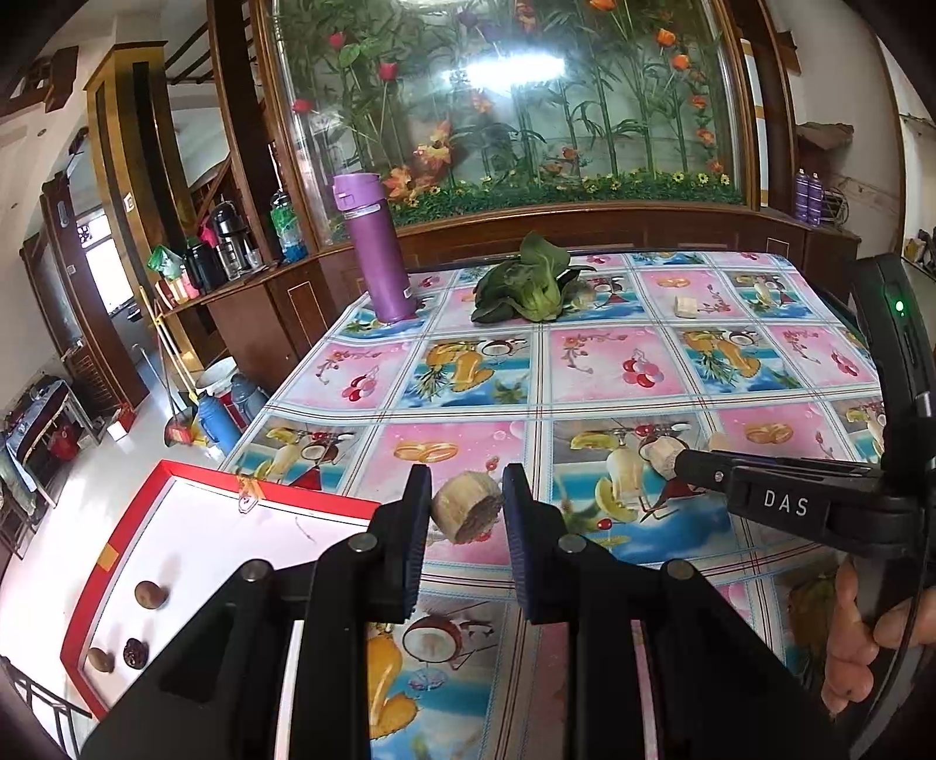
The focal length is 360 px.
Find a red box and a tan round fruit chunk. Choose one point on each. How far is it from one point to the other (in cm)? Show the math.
Red box: pixel (193, 477), depth ~ 26.2 cm
Tan round fruit chunk: pixel (468, 503), depth ~ 10.3 cm
Difference in the image plane ~ 26.3 cm
Depth difference = 26.2 - 10.3 = 15.9 cm
Straight-line distance = sqrt(difference in the image plane**2 + depth difference**2) = sqrt(26.3**2 + 15.9**2) = 30.7 cm
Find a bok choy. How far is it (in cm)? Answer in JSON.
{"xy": [527, 281], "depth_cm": 38.3}
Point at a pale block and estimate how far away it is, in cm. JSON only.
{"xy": [686, 306], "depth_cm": 36.3}
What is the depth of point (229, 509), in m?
0.25
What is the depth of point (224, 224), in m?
1.33
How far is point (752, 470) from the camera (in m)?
0.10
